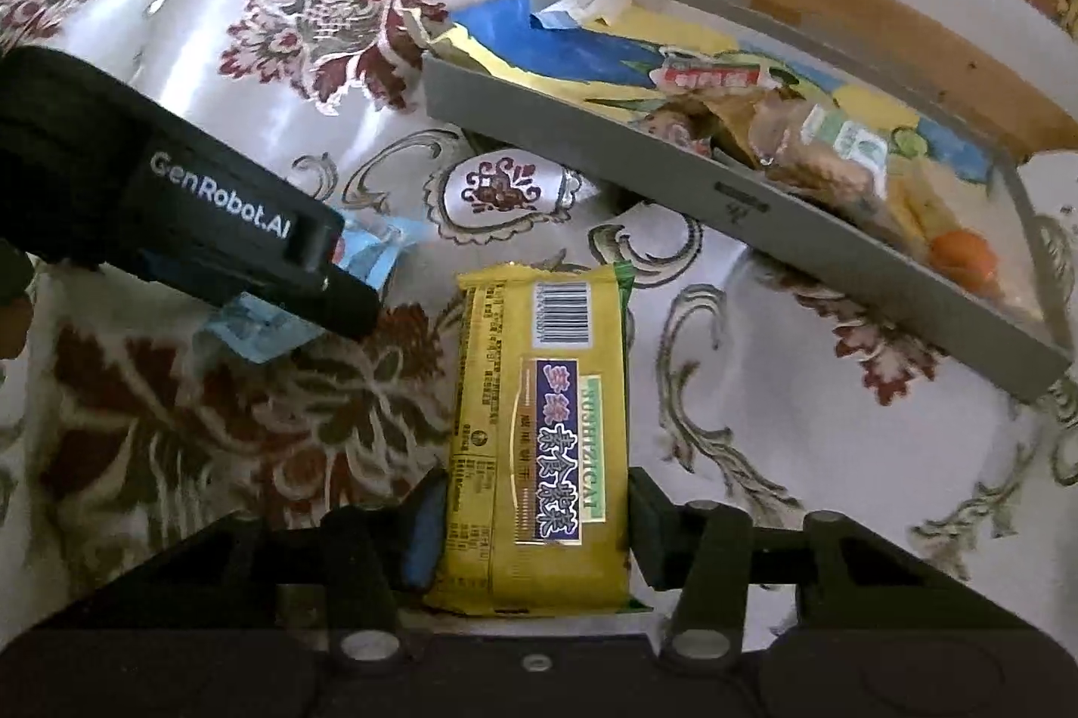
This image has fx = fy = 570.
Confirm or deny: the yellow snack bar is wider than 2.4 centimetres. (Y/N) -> Y
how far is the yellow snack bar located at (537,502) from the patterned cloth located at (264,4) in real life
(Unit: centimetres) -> 31.8
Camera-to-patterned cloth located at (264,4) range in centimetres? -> 26.2
